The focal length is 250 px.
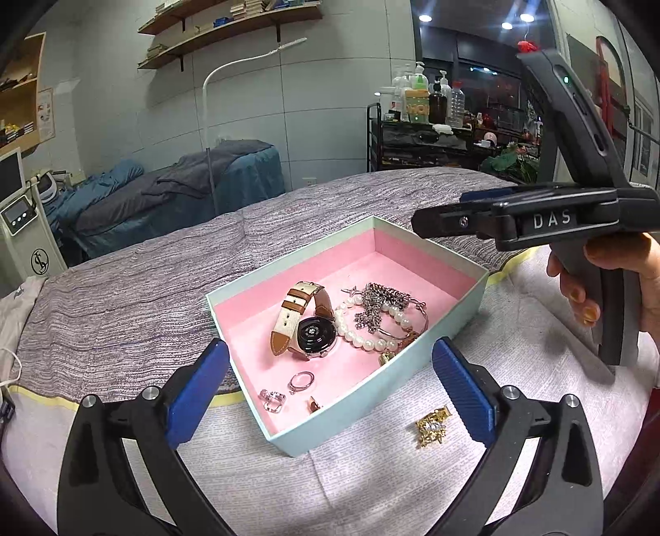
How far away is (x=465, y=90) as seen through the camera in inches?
122.47

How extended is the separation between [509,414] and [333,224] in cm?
33.6

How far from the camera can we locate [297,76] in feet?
3.592

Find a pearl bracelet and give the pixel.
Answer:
(359, 334)

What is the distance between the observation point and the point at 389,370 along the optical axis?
134 mm

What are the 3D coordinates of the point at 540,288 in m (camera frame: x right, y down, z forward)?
(0.225, 0.024, 0.201)

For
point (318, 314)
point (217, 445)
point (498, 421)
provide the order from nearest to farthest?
point (498, 421) < point (217, 445) < point (318, 314)

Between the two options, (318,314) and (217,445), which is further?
(318,314)

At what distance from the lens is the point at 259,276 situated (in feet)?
0.759

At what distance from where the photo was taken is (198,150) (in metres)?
1.394

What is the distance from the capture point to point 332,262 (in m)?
0.275

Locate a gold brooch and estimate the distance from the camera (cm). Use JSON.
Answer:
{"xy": [431, 425], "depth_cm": 13.0}

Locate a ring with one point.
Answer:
(302,379)

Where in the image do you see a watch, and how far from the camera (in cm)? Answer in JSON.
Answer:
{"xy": [314, 336], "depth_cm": 20.6}

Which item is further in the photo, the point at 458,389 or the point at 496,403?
the point at 458,389

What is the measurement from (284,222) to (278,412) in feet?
0.998

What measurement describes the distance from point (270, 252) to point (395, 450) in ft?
0.919

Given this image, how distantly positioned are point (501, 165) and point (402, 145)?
1634 mm

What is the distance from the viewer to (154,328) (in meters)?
0.233

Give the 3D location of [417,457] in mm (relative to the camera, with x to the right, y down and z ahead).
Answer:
(55, 120, 118)

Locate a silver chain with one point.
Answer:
(378, 303)

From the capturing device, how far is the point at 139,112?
1225 millimetres
